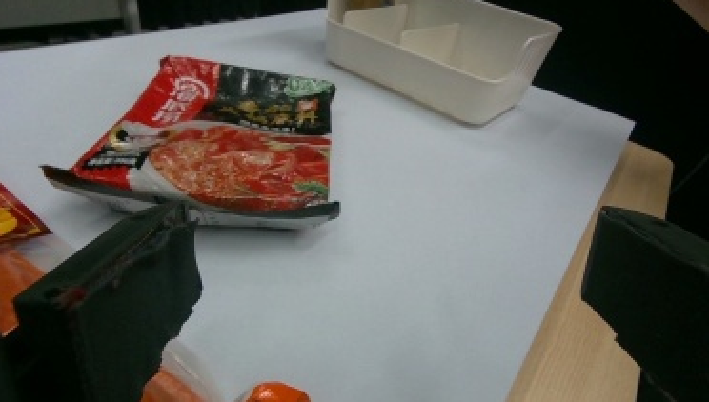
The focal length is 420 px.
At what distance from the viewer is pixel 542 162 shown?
0.386 meters

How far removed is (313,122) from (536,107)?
0.312m

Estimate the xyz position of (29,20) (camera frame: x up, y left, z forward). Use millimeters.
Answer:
(635, 1139, 1438)

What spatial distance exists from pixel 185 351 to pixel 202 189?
0.269ft

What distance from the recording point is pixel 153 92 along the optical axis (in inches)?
12.05

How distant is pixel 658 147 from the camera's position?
547mm

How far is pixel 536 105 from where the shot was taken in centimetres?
50.2

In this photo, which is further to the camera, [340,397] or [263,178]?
[263,178]

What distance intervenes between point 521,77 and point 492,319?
0.284 meters

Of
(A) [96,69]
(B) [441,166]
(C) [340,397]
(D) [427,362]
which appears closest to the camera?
(C) [340,397]

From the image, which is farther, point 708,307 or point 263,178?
point 263,178

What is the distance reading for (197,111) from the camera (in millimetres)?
301

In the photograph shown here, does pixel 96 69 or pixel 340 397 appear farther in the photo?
pixel 96 69

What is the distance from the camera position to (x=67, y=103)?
329mm

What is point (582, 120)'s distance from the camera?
0.489m

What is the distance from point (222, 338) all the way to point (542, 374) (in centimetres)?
16.7

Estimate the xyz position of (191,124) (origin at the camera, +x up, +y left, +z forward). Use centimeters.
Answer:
(5.1, 10.9, 27.5)

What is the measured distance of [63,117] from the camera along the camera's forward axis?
12.31 inches

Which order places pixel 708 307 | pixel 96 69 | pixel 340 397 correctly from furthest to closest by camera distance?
pixel 96 69 → pixel 340 397 → pixel 708 307

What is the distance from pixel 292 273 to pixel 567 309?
172 millimetres

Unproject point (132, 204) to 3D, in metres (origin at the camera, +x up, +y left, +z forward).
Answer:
(-0.002, 0.117, 0.217)

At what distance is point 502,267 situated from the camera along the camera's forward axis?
0.854ft

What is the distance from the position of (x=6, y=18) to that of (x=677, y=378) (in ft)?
6.284
